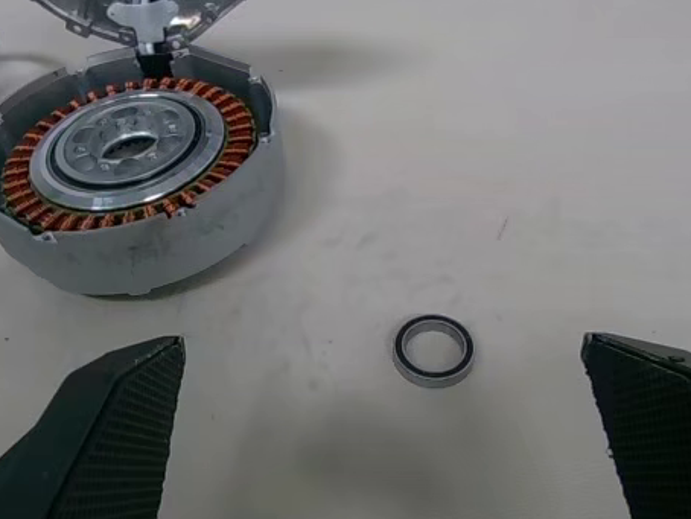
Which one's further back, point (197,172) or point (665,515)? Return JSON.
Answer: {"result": "point (197,172)"}
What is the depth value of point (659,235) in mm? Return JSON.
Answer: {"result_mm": 175}
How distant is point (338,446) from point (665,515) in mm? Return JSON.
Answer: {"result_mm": 73}
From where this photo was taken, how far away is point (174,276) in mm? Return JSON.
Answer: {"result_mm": 162}
